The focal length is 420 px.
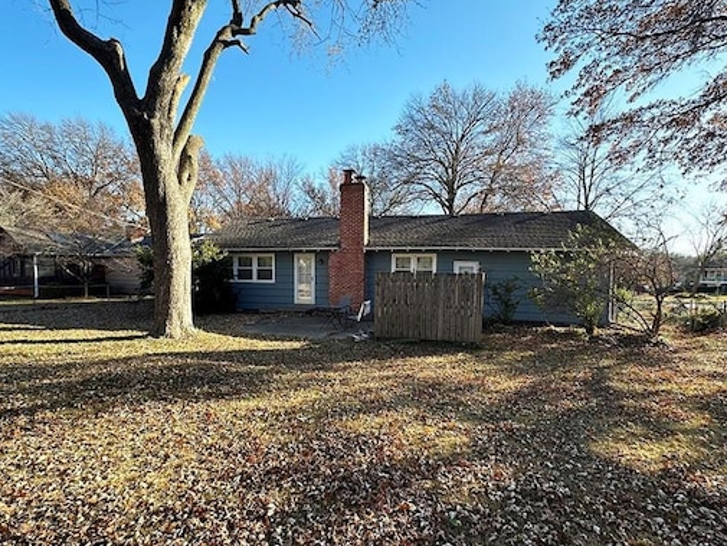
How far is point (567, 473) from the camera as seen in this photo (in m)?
3.59

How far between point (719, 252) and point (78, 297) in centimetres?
2624

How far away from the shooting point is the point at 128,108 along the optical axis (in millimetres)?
9049

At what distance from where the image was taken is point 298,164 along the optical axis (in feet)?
119

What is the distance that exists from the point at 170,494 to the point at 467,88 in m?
28.8

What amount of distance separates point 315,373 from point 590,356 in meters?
5.83

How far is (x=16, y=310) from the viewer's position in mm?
15534

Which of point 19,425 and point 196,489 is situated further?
point 19,425

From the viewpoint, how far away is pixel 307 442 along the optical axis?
4142 mm

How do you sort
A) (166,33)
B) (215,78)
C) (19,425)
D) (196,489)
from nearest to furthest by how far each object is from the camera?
(196,489) < (19,425) < (166,33) < (215,78)

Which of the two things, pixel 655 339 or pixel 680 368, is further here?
pixel 655 339

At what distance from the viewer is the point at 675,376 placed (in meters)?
7.08

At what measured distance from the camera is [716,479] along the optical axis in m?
3.53

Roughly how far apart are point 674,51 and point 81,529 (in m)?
12.4

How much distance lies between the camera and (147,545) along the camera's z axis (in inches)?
99.5

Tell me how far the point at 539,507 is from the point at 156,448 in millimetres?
3392

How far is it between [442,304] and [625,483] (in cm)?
641

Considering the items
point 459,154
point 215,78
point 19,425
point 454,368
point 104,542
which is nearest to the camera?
point 104,542

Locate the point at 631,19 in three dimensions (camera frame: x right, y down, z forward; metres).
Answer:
(5.53, -5.20, 8.79)

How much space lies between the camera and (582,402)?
5.63m

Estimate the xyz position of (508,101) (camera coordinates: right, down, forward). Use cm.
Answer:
(924, -1077, 2692)

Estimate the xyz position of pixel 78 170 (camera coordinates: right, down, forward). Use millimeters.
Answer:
(-21534, -7646, 32729)

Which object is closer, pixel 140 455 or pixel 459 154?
pixel 140 455
